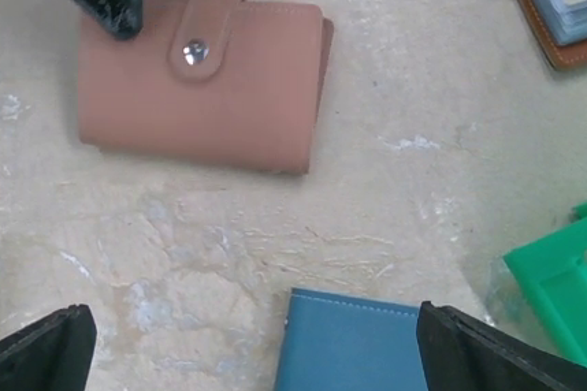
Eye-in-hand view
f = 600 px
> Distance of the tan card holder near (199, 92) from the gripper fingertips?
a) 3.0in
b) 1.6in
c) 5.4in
c)
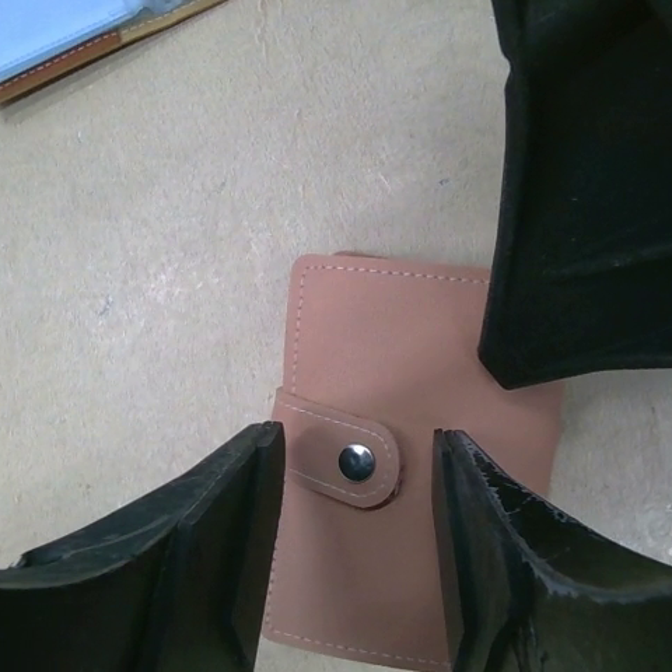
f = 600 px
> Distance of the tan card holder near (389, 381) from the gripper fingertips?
0.7in.
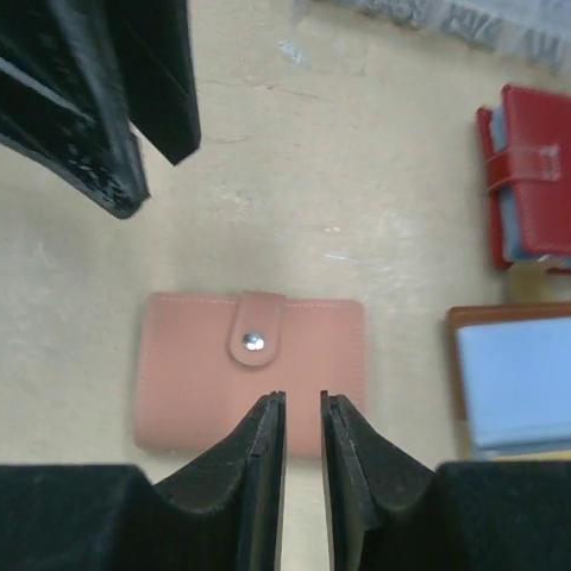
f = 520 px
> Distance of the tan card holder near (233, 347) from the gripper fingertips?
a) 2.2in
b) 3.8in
b)
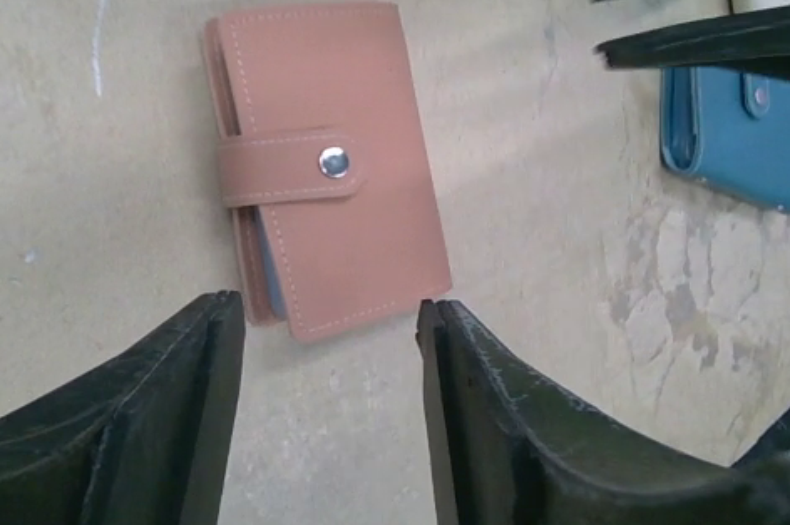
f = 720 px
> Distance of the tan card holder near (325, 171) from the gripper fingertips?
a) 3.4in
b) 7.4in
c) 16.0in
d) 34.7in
a)
